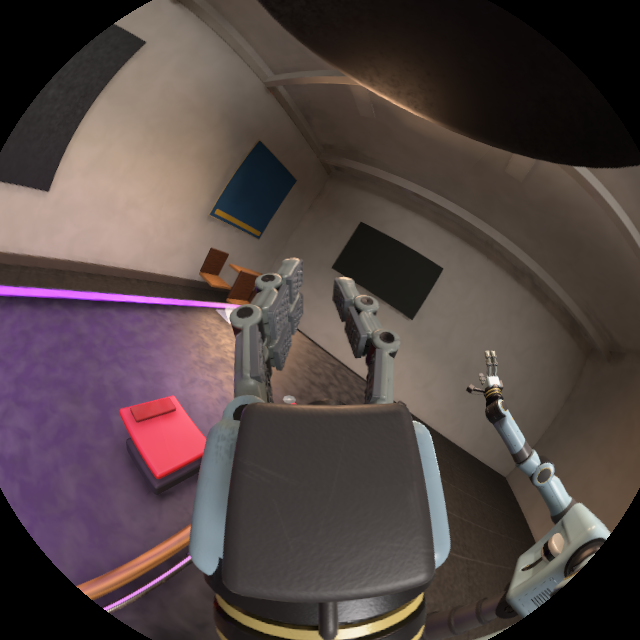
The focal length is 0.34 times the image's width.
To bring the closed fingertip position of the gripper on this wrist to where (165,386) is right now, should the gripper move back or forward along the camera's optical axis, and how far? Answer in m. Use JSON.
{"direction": "forward", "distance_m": 0.268}

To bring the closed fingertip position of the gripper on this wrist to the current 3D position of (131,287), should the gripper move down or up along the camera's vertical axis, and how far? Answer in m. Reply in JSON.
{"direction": "up", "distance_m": 0.382}

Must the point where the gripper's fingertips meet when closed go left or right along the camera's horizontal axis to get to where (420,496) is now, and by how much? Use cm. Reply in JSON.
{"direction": "right", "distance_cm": 1.7}

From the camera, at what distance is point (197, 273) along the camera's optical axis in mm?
3144

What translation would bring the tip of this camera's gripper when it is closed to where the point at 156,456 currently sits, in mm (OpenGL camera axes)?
(-250, -227, -76)

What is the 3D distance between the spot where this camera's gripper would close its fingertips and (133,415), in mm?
370

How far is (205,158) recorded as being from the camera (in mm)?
2011

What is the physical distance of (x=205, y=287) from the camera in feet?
11.06

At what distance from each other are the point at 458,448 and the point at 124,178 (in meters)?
6.55

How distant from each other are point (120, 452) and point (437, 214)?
186.35 inches

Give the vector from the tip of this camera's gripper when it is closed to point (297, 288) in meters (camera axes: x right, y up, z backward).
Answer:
(-0.013, 0.002, 0.011)

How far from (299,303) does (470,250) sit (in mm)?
4364

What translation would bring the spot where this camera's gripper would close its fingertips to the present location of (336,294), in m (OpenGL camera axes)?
(0.012, 0.000, 0.000)

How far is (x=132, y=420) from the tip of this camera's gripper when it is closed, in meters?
0.37

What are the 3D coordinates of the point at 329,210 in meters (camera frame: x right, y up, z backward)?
(0.203, 2.339, -4.250)

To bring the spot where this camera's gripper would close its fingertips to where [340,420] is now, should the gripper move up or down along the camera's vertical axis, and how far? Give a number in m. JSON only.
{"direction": "down", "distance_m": 0.034}

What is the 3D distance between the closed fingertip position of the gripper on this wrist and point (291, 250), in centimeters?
470.8

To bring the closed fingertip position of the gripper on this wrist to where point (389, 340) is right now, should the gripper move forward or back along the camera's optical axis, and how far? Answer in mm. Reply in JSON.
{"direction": "back", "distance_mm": 45}

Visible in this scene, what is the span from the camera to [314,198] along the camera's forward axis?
4354 millimetres

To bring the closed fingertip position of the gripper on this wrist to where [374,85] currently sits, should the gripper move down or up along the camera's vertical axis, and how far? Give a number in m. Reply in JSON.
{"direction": "up", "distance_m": 1.258}
